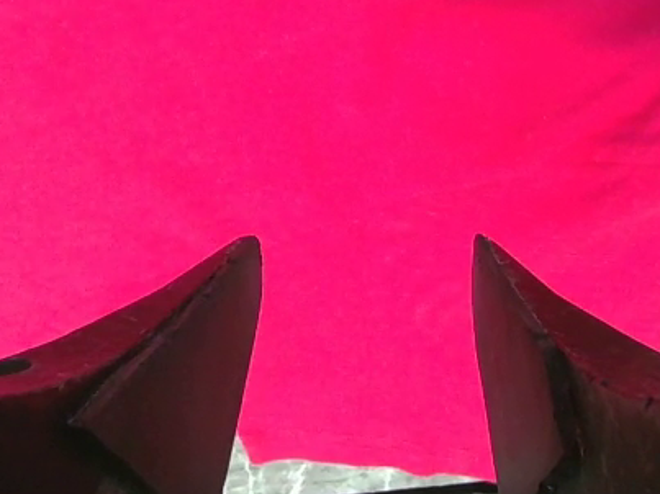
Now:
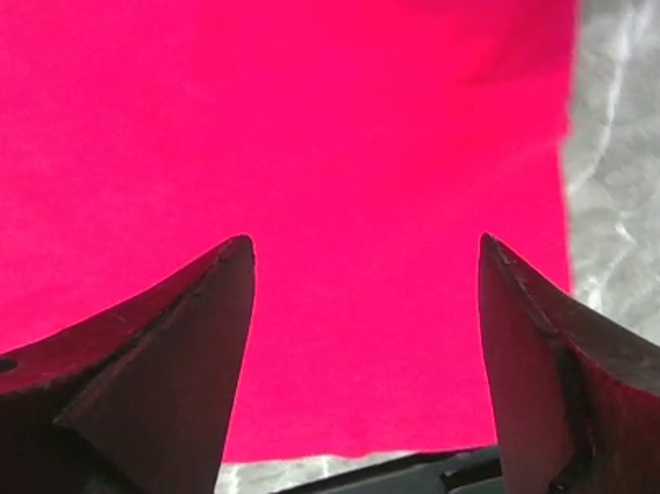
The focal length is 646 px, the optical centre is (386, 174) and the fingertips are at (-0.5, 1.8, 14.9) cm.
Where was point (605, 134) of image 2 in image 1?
out of view
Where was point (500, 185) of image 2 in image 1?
[612, 241]
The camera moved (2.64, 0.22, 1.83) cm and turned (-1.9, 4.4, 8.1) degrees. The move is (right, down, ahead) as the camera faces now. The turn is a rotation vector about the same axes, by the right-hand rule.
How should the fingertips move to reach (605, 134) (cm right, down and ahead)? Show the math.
In image 1: out of view, so can't triangulate
Depth by eye ≈ 22.2 cm
Right of the camera = (x - centre x) * depth / focal length = (605 - 386) * 22.2 / 646 = 7.5 cm
Down from the camera = (y - centre y) * depth / focal length = (134 - 174) * 22.2 / 646 = -1.4 cm
From the fingertips = (right, down, depth) - fingertips = (7.5, -1.4, 22.2) - (-0.5, 1.8, 14.9) = (8.0, -3.2, 7.3) cm
Between the fingers? no
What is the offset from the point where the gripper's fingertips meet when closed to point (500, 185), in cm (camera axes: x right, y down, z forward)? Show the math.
In image 1: (612, 241)
Lens distortion: small
With the camera's turn undone = (612, 241) rotated by (1.9, -4.4, -8.1) degrees = (563, 190)
Shift in x = 563 - 500 = 63 px
Pixels from centre = 563 - 386 = 177 px
Depth = (focal length * move right - pixels from centre * move ahead) / shift = (646 * 2.64 - 177 * 1.83) / 63 = (1705.44 - 323.91) / 63 = 1381.53 / 63 = 21.9 cm
Right of the camera = (x - centre x) * depth / focal length = (500 - 386) * 21.9 / 646 = 3.9 cm
Down from the camera = (y - centre y) * depth / focal length = (185 - 174) * 21.9 / 646 = 0.4 cm
From the fingertips = (right, down, depth) - fingertips = (3.9, 0.4, 21.9) - (-0.5, 1.8, 14.9) = (4.4, -1.4, 7.0) cm
Between the fingers? no
